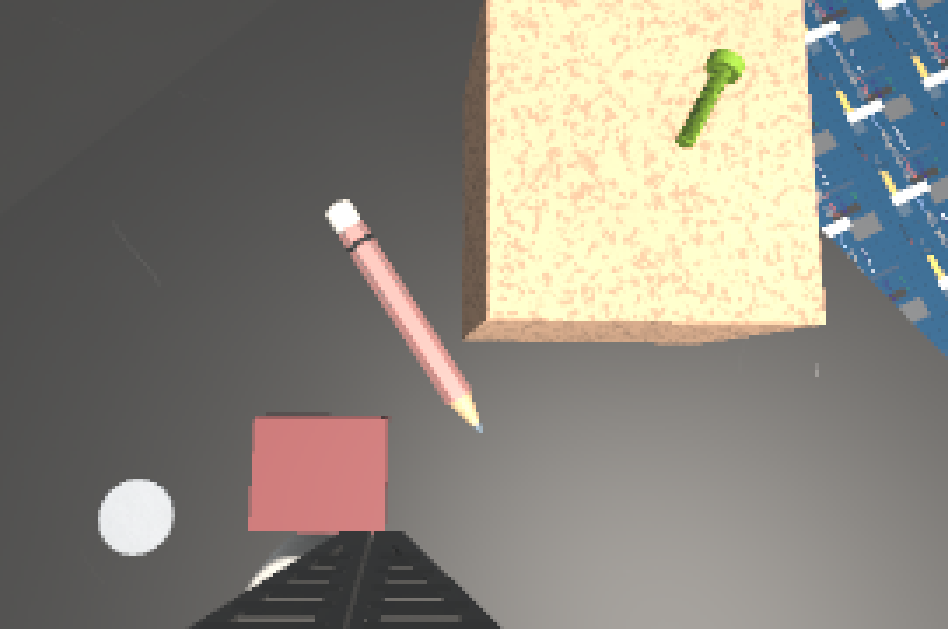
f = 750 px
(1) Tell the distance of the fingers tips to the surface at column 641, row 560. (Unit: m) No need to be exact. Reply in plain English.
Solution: Measured from the fingertips, the surface at column 641, row 560 is 0.17 meters away.
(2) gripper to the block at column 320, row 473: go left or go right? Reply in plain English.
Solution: The block at column 320, row 473 lies to the gripper's left.
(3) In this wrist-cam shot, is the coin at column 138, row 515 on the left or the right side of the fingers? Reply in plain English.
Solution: The coin at column 138, row 515 lies to the gripper's left.
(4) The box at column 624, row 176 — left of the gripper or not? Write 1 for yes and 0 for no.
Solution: 0
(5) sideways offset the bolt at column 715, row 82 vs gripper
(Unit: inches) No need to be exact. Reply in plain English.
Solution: The arm's lateral step to align the jaws with the bolt at column 715, row 82 is 3 inches to the right.
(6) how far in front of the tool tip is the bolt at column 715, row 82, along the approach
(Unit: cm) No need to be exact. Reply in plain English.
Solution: Counting only the direction the gripper points, the bolt at column 715, row 82 is ahead of the jaw tips by 8 centimeters.
